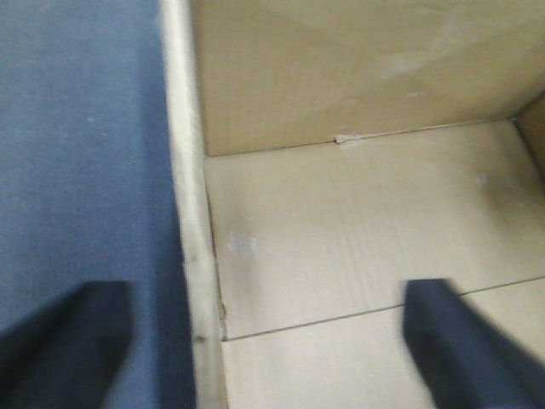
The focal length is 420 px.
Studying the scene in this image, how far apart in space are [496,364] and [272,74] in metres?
0.216

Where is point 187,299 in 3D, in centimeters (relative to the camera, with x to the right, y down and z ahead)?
(-5.7, 8.8, 32.3)

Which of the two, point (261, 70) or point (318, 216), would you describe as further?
point (318, 216)

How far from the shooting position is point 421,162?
1.174 ft

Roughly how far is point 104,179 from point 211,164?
0.095 meters

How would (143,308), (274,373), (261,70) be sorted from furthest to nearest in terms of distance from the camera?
(143,308) → (274,373) → (261,70)

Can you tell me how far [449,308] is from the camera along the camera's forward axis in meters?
0.087

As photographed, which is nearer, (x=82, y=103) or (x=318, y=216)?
(x=318, y=216)

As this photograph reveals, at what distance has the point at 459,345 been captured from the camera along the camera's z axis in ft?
0.252

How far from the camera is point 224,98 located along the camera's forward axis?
0.276 meters

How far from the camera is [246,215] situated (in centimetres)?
33.7

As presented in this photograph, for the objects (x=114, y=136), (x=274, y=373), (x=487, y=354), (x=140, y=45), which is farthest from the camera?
(x=140, y=45)

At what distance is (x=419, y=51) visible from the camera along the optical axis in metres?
0.278

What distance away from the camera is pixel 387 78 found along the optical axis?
29.2 cm

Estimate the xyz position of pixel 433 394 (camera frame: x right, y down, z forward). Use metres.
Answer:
(0.033, 0.041, 0.083)

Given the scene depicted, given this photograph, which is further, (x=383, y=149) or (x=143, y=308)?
(x=383, y=149)

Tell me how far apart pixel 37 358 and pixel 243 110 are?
0.239 meters

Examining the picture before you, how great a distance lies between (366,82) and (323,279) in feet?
0.484

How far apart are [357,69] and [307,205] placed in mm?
116

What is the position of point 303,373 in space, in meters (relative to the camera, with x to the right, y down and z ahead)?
(0.028, 0.131, 0.293)

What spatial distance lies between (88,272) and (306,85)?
0.219m

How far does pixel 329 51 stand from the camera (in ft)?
0.847

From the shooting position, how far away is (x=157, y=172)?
0.371m
